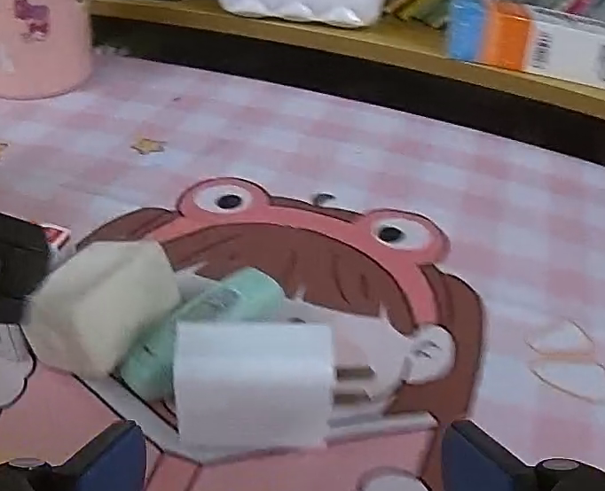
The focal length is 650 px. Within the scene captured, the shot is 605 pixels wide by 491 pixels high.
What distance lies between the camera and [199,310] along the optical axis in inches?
9.69

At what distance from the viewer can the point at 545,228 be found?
0.356 m

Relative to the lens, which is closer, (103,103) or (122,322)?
(122,322)

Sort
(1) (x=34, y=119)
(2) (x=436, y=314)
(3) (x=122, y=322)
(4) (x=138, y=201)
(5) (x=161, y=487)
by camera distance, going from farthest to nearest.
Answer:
(1) (x=34, y=119) > (4) (x=138, y=201) > (2) (x=436, y=314) > (3) (x=122, y=322) > (5) (x=161, y=487)

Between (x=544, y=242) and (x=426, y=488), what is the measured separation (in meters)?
0.178

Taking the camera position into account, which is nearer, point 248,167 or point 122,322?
point 122,322

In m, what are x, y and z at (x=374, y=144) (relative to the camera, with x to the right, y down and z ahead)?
(0.046, -0.065, 0.418)

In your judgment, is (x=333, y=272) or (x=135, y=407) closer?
(x=135, y=407)

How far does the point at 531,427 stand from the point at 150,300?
6.04 inches

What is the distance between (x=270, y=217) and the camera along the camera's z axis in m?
0.343

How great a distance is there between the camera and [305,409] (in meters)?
0.210

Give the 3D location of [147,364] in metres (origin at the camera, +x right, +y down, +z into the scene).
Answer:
(-0.056, 0.043, 0.232)

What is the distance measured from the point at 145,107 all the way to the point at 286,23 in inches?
5.05

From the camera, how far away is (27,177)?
0.361 metres

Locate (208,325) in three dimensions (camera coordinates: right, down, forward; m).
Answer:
(-0.030, 0.026, 0.211)

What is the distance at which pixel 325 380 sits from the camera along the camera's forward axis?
0.668 ft

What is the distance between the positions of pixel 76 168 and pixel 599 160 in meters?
0.360

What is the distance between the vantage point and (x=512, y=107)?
46.7 cm

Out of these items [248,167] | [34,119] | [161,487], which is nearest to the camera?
[161,487]

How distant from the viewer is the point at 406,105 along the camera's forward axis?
489 mm

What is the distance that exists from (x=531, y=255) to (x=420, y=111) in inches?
7.48

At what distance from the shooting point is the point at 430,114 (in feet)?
1.590

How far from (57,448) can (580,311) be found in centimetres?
23.9
